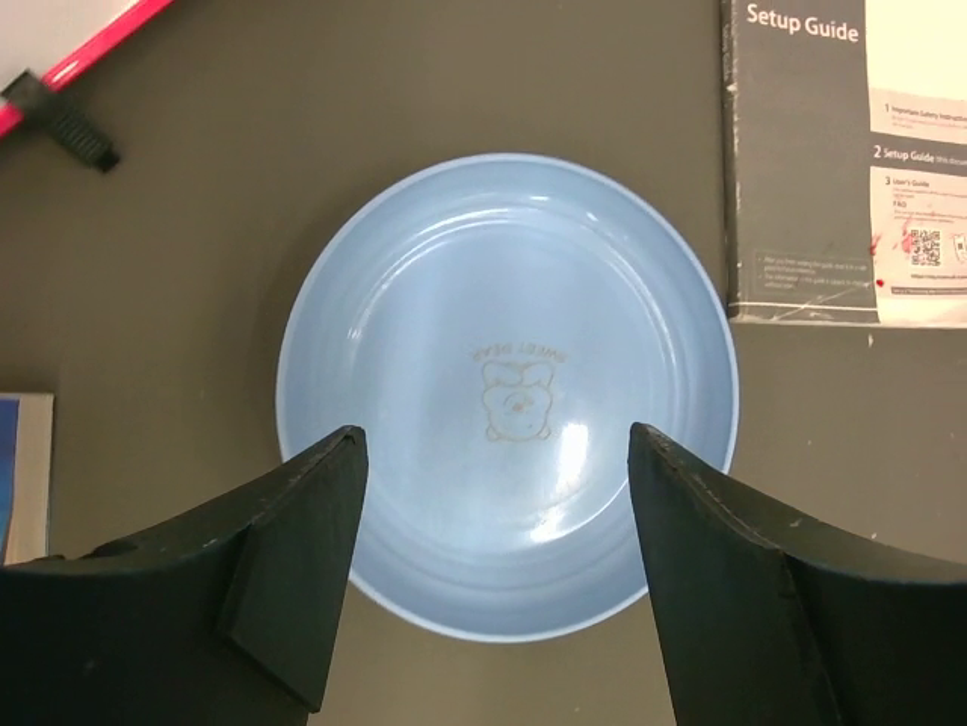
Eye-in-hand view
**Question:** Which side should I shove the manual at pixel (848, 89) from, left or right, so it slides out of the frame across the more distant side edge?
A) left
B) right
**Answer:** B)

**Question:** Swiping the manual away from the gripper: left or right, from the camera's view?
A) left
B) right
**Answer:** B)

